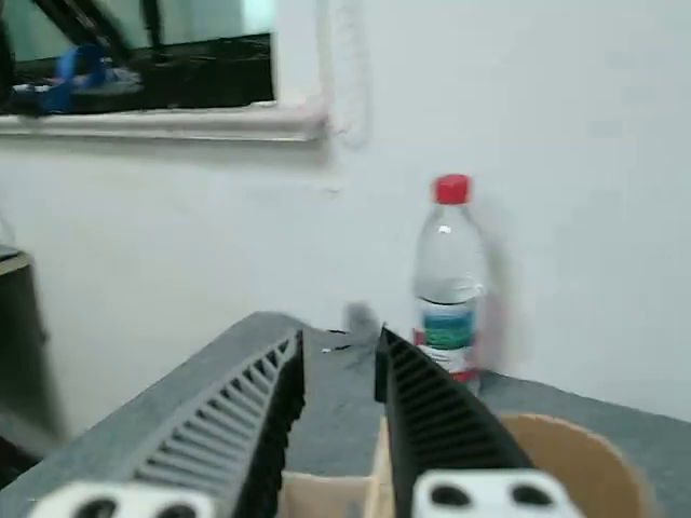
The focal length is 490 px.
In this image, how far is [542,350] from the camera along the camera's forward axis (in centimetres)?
48.2

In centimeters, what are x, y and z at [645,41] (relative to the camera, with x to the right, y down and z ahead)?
(22.2, -16.1, 35.9)

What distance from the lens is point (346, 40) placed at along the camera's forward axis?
477 millimetres

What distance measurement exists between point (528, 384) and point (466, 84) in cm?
30.1

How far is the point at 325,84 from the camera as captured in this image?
0.503 metres

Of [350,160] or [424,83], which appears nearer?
[424,83]

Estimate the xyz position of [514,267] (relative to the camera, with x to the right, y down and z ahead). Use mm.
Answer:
(163, 7, 467)

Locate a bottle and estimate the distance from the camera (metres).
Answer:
(448,285), 0.414 metres

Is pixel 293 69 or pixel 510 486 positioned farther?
pixel 293 69

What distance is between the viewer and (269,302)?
0.651 m

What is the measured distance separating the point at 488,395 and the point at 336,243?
23.0cm

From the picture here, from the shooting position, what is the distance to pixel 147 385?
34.43 inches

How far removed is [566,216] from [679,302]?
0.376ft

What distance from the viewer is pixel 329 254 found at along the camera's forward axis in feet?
1.881

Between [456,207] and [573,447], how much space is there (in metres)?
0.239

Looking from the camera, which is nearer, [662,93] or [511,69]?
[662,93]

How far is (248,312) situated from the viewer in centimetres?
67.8

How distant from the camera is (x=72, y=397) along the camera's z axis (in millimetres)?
1047
